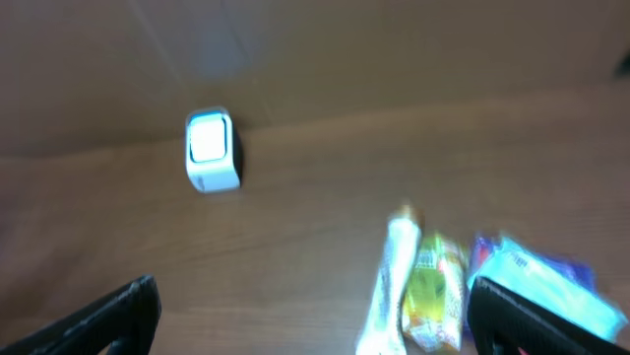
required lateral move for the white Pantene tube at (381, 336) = right
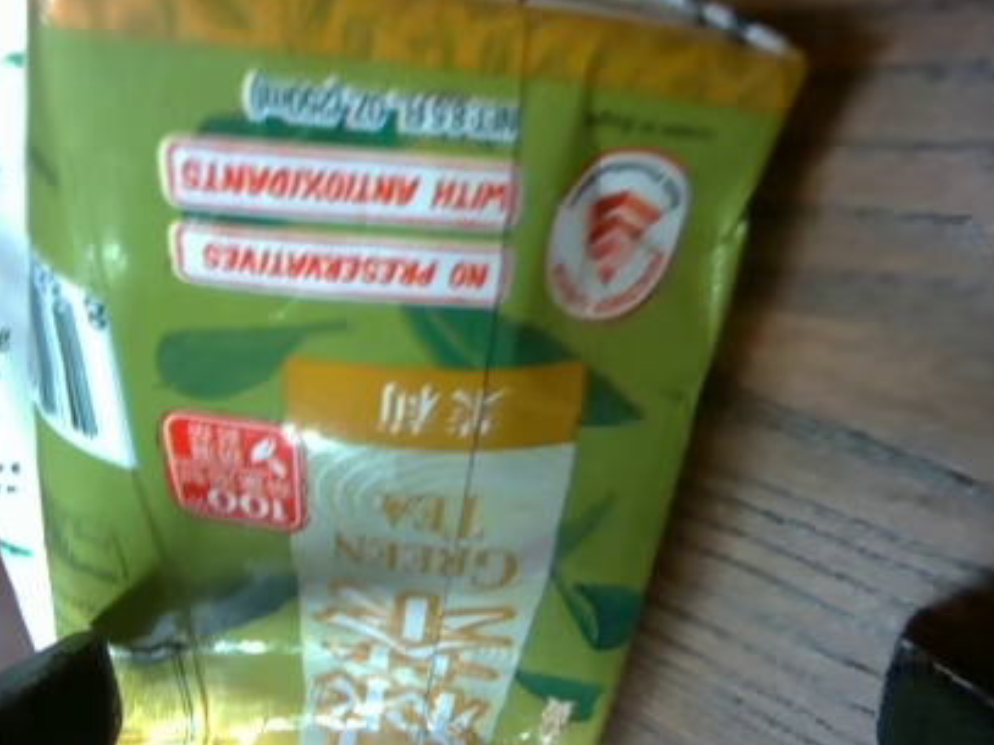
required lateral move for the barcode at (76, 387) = left
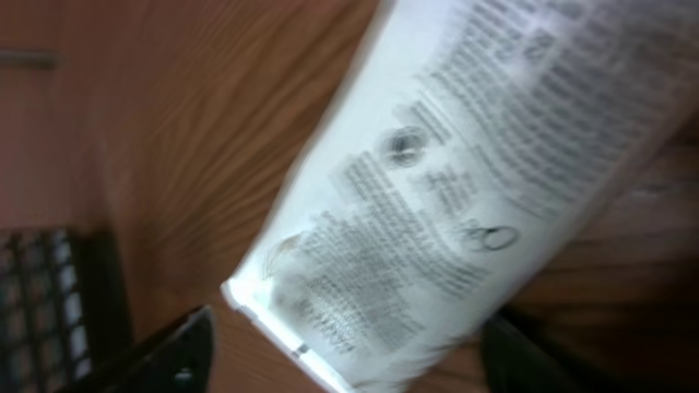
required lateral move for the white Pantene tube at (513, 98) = right
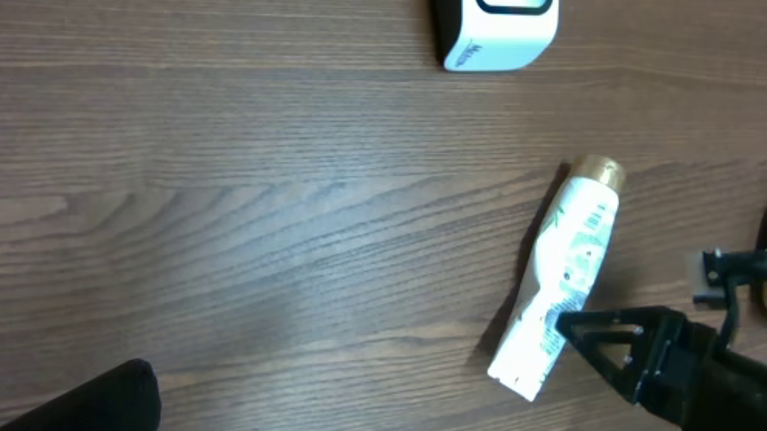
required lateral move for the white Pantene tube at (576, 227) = right
